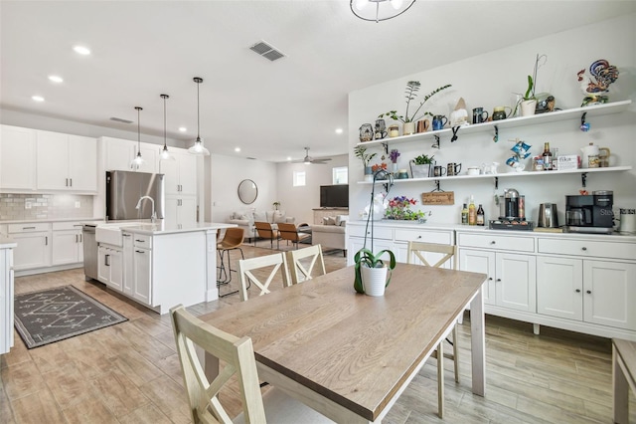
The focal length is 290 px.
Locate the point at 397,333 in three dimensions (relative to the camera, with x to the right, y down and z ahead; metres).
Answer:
(0.28, 0.43, 1.02)

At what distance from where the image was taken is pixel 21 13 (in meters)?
2.44

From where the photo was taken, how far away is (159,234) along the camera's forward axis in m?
3.08

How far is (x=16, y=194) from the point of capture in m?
5.01

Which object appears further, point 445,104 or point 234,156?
point 234,156

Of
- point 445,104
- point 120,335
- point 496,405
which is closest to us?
point 496,405

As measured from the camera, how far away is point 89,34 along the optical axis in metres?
2.71

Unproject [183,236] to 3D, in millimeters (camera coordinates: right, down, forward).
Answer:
(-1559, 282, 3359)

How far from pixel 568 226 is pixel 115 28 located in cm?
443

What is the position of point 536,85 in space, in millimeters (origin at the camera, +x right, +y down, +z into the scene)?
(2162, -1256, 2875)

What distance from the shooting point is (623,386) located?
1.49 meters

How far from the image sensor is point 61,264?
201 inches

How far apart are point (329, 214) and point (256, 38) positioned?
7293mm

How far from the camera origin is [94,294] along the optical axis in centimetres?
386

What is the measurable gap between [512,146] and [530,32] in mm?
1055

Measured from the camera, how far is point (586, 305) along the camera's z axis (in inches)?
92.3

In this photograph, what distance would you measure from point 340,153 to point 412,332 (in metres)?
9.01

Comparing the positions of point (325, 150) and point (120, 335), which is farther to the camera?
point (325, 150)

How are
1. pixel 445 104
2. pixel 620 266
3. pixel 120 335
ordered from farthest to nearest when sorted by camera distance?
pixel 445 104, pixel 120 335, pixel 620 266

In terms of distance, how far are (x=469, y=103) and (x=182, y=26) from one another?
3.02 m

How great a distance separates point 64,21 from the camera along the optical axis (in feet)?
8.34

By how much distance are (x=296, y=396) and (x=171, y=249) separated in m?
2.89

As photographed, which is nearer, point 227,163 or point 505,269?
point 505,269
